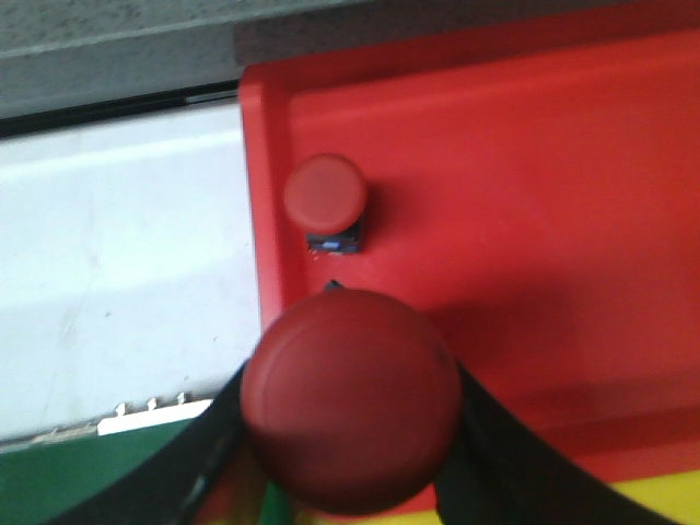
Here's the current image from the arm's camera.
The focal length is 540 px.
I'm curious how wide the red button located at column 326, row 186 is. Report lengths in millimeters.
Measured across, the red button located at column 326, row 186 comes to 38 millimeters.
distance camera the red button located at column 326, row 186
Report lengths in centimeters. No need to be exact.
From where the picture was taken, the red button located at column 326, row 186 is about 25 centimeters away.
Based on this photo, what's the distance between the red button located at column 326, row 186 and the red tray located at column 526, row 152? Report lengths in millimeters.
The distance separating the red button located at column 326, row 186 and the red tray located at column 526, row 152 is roughly 140 millimeters.
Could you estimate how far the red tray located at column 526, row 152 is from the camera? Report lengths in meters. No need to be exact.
The estimated depth of the red tray located at column 526, row 152 from the camera is 0.32 meters.
